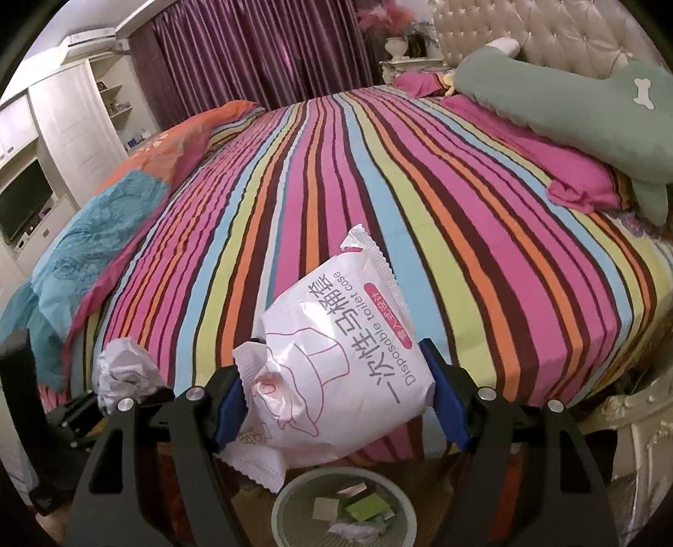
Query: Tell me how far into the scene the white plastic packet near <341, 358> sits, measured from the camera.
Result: It's about 9 cm away.
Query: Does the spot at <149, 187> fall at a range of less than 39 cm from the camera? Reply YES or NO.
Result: NO
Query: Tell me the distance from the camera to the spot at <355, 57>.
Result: It's 198 cm away.
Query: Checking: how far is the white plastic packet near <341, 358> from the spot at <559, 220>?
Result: It's about 37 cm.
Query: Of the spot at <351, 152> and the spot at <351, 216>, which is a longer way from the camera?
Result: The spot at <351, 152>, by depth.
